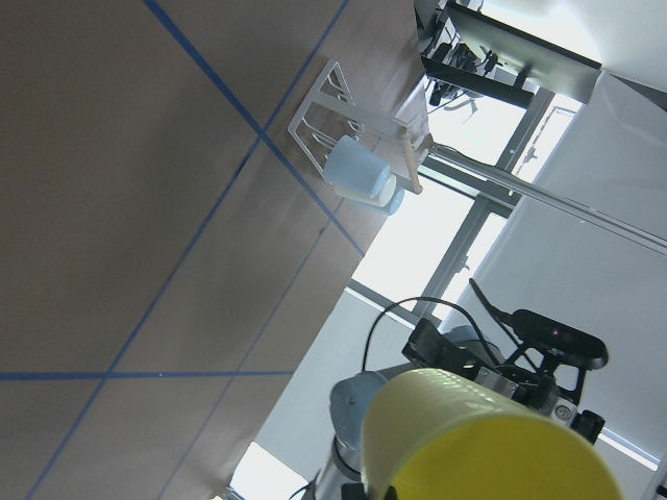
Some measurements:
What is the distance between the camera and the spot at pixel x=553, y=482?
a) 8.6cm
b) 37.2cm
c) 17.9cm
c
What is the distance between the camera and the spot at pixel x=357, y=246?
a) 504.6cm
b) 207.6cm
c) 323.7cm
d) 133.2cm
d
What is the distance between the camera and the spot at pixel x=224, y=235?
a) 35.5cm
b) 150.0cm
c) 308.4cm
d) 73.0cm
d
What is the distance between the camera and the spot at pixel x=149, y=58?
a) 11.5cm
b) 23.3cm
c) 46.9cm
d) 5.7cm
c
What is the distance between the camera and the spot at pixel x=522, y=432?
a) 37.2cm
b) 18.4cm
b
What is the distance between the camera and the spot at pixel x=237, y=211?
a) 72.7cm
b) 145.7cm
a
